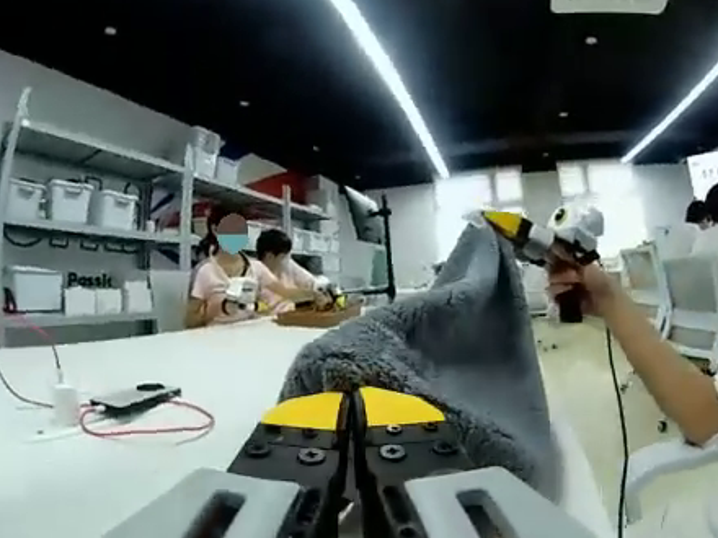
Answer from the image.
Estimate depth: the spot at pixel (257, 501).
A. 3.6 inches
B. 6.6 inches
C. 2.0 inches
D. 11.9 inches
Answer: C
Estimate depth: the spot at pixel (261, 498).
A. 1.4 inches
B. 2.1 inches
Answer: B
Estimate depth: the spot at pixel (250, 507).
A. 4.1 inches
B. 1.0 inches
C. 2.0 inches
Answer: C
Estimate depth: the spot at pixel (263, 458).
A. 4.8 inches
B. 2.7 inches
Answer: B
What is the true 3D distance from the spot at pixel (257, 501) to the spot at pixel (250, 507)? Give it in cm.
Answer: 0.2 centimeters
